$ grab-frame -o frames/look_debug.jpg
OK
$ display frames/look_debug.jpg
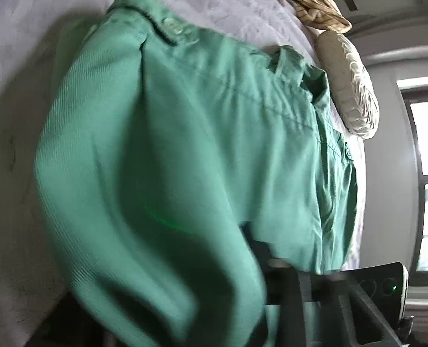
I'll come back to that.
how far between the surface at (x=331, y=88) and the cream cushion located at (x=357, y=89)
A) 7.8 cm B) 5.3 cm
A)
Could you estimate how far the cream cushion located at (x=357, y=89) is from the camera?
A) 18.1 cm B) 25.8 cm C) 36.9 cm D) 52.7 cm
C)
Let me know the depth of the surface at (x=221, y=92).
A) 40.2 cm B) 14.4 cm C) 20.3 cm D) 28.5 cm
B)
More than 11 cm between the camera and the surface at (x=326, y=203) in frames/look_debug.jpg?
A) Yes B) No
A)
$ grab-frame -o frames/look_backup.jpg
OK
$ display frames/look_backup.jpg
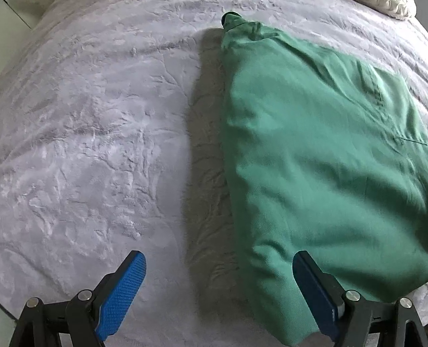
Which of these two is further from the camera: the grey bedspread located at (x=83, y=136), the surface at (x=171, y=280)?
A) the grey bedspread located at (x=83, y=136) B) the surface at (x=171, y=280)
A)
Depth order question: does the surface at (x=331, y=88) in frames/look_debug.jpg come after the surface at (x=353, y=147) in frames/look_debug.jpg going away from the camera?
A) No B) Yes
A)
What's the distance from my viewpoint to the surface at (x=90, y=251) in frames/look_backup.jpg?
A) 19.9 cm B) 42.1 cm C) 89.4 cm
A)
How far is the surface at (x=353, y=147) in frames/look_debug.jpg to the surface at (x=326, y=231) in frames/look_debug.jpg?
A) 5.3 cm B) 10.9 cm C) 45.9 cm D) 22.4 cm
C)
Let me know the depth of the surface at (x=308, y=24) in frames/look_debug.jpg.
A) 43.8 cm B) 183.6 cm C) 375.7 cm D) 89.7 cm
A)
